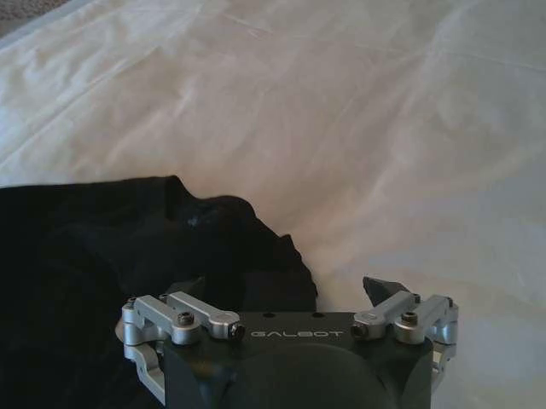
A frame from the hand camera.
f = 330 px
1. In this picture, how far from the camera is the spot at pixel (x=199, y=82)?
46.1 centimeters
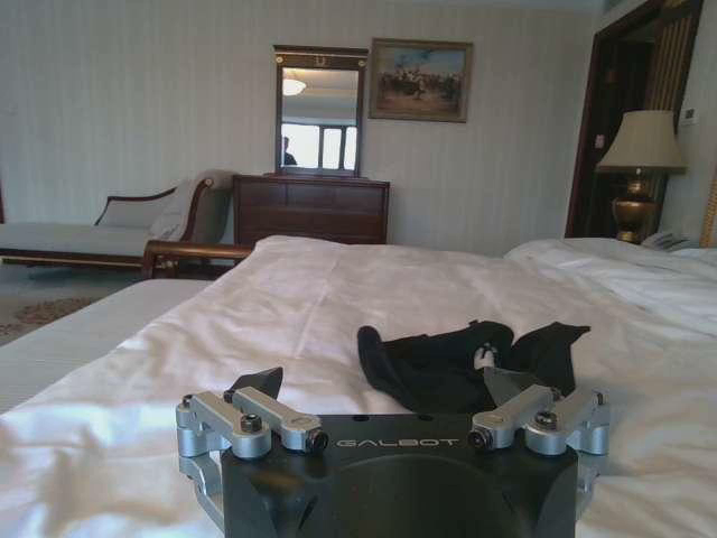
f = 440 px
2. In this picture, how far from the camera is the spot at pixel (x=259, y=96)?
358.5 centimeters
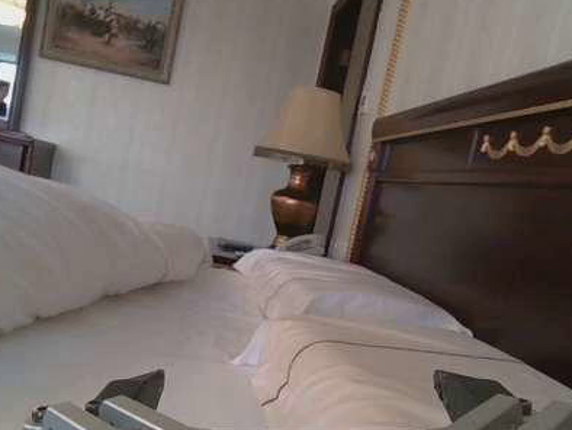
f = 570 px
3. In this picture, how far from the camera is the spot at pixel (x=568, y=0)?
119.6 centimeters
